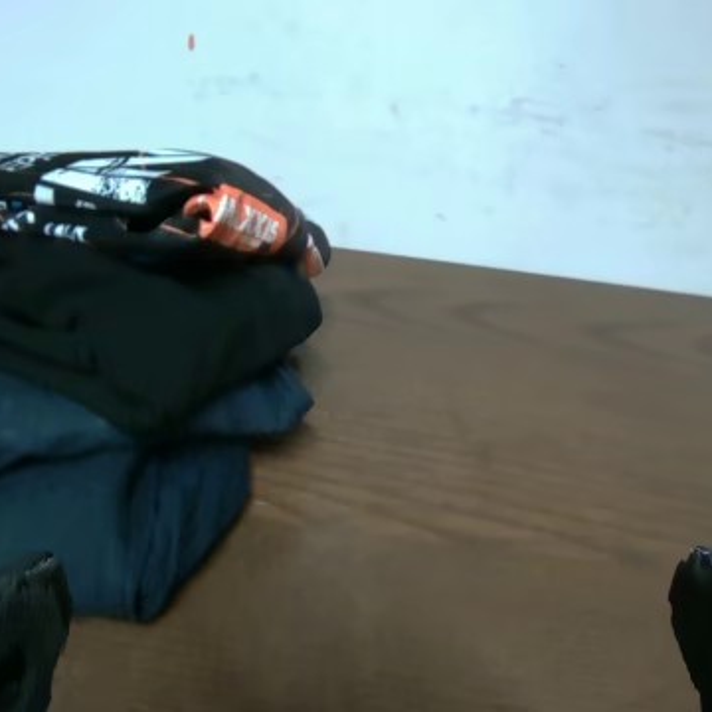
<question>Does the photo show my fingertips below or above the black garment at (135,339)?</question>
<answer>Below.</answer>
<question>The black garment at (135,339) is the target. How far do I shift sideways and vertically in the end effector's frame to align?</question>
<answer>0.097 m to the left, 0.036 m down.</answer>
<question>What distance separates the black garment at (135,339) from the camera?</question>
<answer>~0.261 m.</answer>
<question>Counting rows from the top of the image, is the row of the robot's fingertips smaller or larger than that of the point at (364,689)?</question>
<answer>Smaller.</answer>
